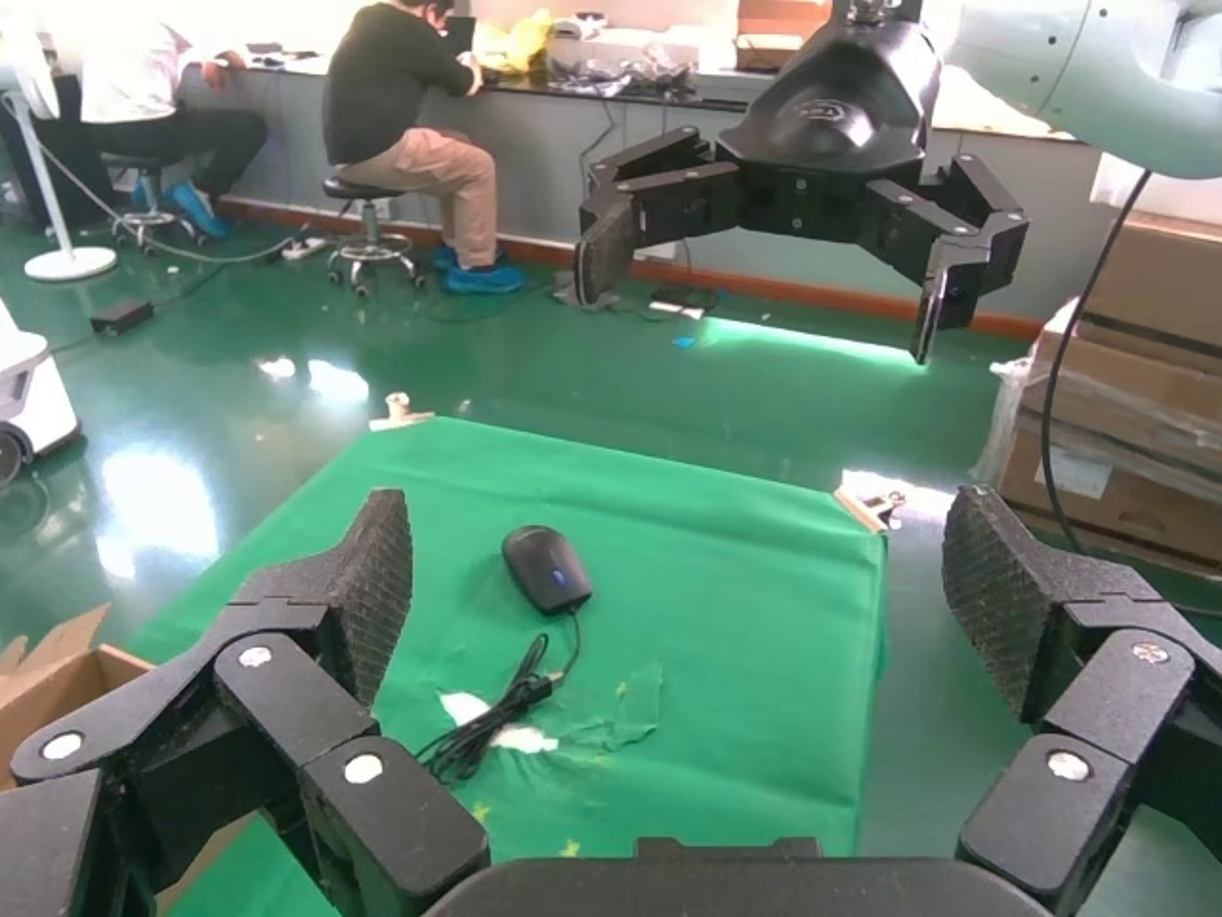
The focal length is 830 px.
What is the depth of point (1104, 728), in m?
0.090
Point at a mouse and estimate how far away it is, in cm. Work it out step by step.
Position in the image: (548, 566)
Endpoints: (518, 584), (575, 552)
Apparent size = √((575 − 518)² + (584 − 552)²) = 65 px
Actual size ≈ 5.6 cm
Distance = focal length × actual size ÷ apparent size = 830 × 5.6 ÷ 65 = 71.5 cm
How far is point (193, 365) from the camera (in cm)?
261.6
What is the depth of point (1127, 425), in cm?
177.2
